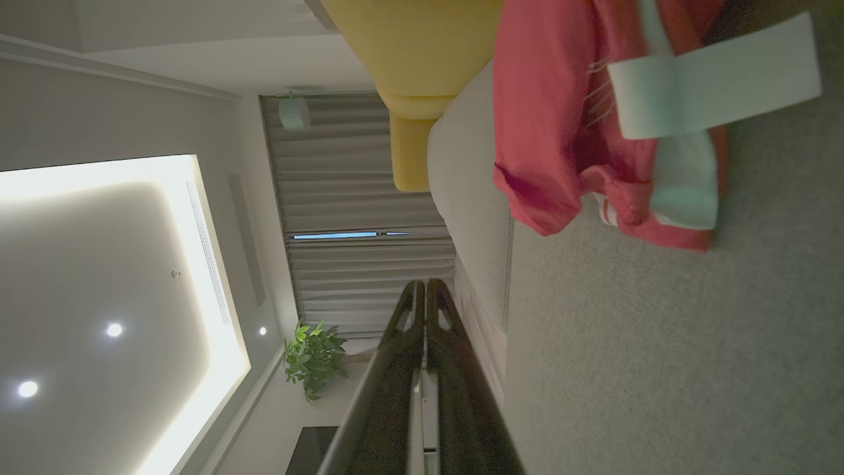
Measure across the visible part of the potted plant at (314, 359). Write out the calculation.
True size ≈ 77.4 cm
Edge pixels: (313, 326), (317, 399)
Size in the image = √((317 - 313)² + (399 - 326)²) = 73 px
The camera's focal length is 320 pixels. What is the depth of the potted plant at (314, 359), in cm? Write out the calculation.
Depth = focal length × true size / size in the image = 320 × 77.4 / 73 = 339.3 cm
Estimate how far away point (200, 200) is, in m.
2.73
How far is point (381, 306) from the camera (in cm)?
414.1
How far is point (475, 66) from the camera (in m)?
0.81
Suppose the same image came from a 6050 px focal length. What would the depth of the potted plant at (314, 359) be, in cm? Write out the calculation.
Depth = focal length × true size / size in the image = 6050 × 77.4 / 73 = 6414.7 cm
